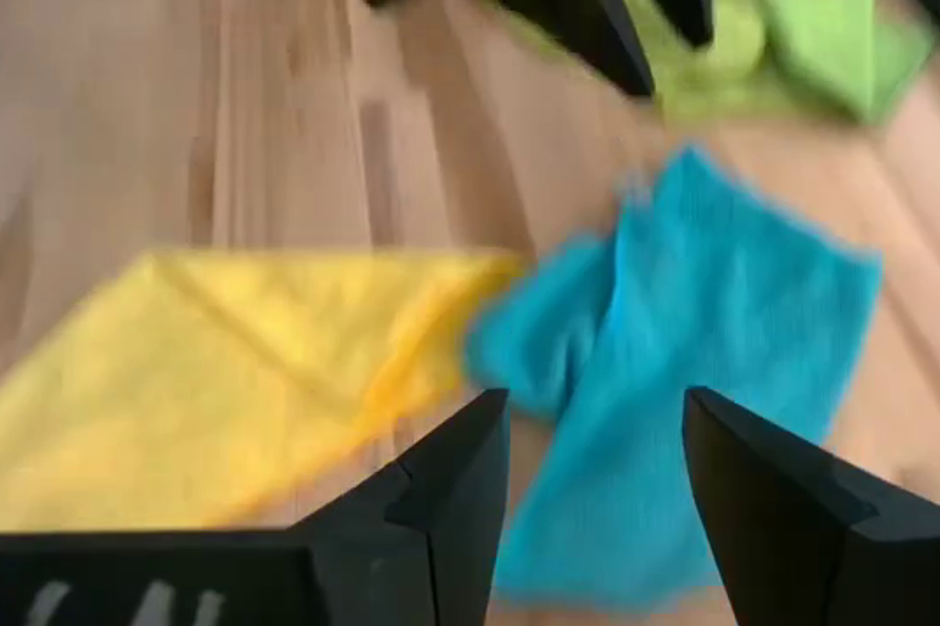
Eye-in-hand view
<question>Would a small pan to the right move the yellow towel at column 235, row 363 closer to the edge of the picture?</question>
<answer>yes</answer>
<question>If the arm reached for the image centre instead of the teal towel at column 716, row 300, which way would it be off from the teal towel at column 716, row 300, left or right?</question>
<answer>left</answer>
